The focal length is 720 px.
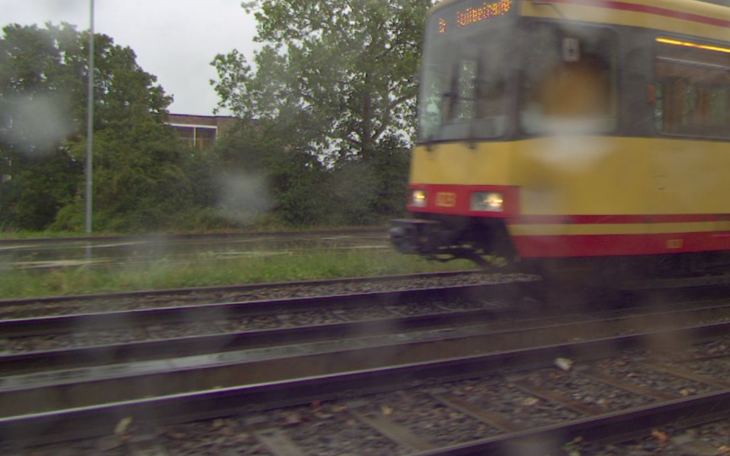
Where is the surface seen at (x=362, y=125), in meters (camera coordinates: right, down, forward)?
(-0.08, -4.10, 29.93)

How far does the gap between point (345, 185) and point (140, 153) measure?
25.7ft

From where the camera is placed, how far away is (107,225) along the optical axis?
24.0 meters

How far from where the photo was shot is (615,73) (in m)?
7.74

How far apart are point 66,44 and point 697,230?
108ft

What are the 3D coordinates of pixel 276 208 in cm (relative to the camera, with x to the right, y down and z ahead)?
(-327, -71, 2709)

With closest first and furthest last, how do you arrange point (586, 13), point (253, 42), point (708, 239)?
point (586, 13), point (708, 239), point (253, 42)

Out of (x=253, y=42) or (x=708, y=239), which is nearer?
(x=708, y=239)

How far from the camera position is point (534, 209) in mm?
8231

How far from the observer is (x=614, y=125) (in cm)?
786

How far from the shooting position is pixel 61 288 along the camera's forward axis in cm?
845

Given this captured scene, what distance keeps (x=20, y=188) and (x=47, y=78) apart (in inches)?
196

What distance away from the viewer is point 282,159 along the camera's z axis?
28.2 meters

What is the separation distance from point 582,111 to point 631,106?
0.97 m

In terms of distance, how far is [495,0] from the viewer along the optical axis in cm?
872

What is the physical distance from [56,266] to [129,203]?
15.8m

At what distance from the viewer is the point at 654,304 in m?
7.50

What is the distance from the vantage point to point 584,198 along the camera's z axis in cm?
774

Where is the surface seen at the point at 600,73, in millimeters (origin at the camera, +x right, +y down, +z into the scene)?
(2582, -1625, 7736)

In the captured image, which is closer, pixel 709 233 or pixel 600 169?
pixel 600 169

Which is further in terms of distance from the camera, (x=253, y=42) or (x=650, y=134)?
(x=253, y=42)

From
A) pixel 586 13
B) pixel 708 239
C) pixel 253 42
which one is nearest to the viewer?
pixel 586 13

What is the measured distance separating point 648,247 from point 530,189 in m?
1.73
